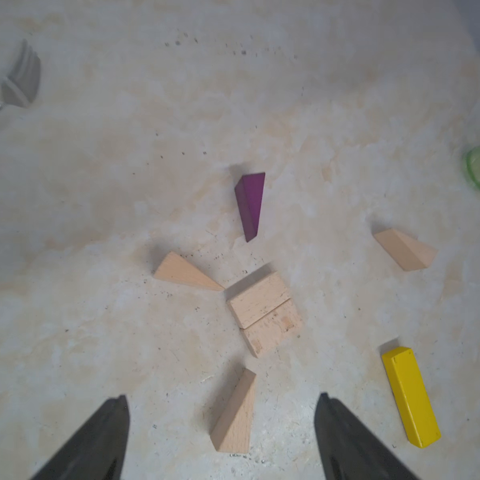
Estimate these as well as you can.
(1) Any idea how far the table at (8, 332) is from the tan wedge at (234, 411)?
Solution: Around 19.7 centimeters
(2) Could you tell me whether the yellow bar at (411, 395) would fit into a gap 1.8 centimeters wide?
Solution: No
(3) How far is the yellow bar at (411, 395) from the tan square at (263, 313)?
Solution: Around 18.0 centimeters
